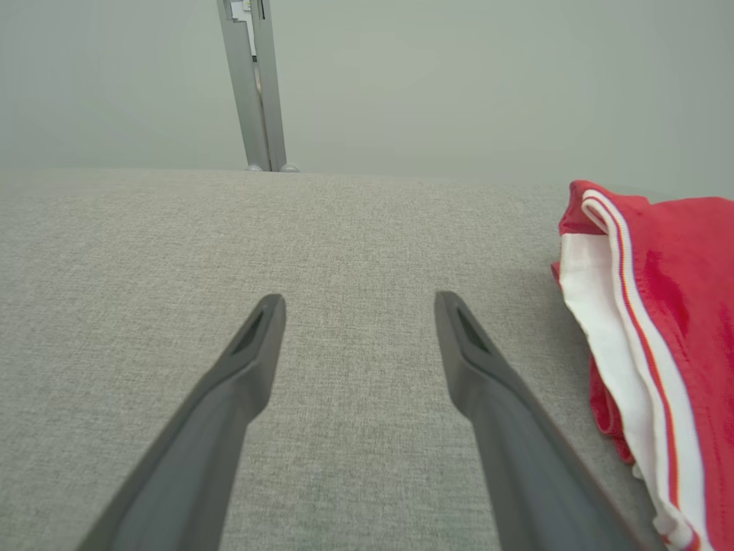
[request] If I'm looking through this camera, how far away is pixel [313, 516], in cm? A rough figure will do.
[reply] ~14 cm
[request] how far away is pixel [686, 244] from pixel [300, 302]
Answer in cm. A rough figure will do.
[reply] ~20 cm
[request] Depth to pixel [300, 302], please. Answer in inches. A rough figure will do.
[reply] ~9 in
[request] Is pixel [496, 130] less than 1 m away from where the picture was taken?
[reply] yes
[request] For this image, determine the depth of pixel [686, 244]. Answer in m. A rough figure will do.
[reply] ~0.18 m
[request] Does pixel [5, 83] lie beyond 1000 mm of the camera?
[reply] no
